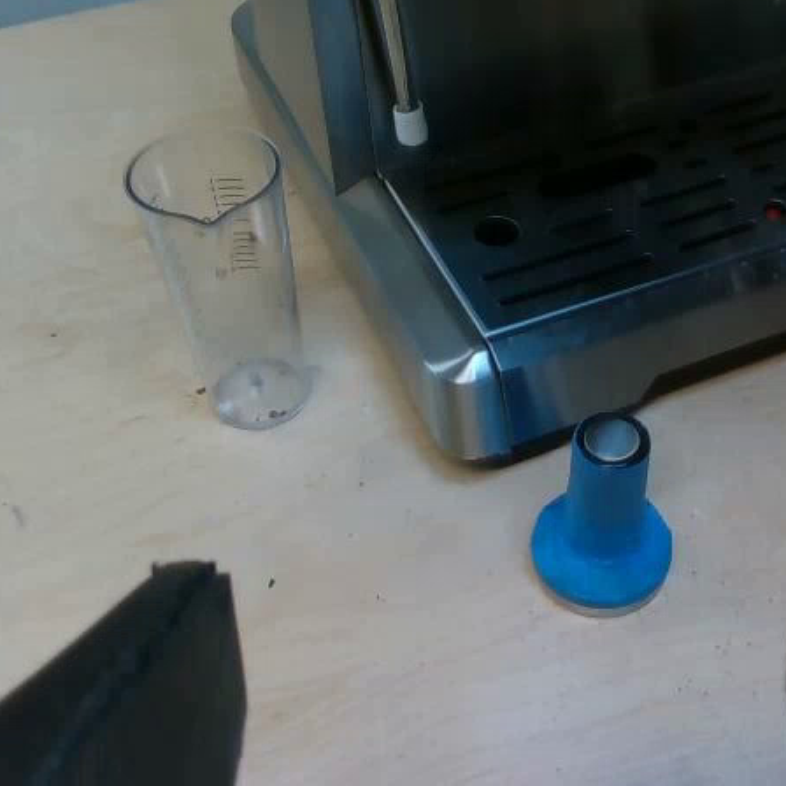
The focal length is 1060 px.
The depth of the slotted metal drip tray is 43.0 cm.
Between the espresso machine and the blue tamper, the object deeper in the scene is the espresso machine.
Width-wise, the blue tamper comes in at 4.2 cm.
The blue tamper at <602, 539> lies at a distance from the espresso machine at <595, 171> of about 17.8 cm.
